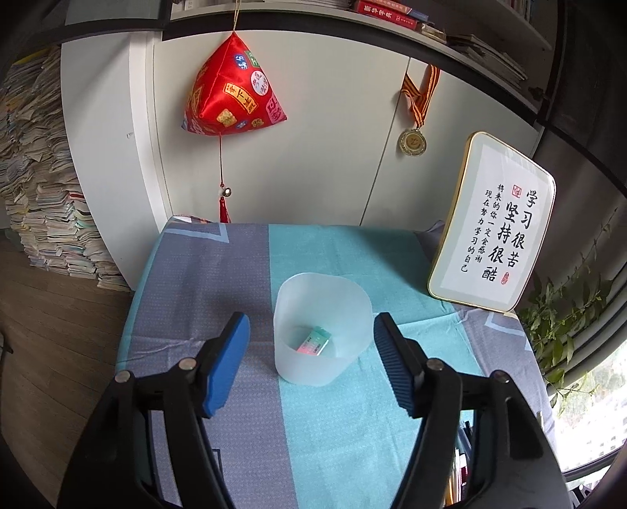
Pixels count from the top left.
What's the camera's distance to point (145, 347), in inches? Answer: Approximately 7.8 in.
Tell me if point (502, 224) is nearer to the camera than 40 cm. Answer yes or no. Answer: yes
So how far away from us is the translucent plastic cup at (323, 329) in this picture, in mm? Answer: I'd estimate 246 mm.
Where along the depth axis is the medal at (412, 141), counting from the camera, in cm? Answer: 47.7 cm.
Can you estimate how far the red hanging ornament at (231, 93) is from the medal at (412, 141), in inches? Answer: Roughly 15.8 in in a straight line.
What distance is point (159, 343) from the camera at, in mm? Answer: It's about 207 mm away.
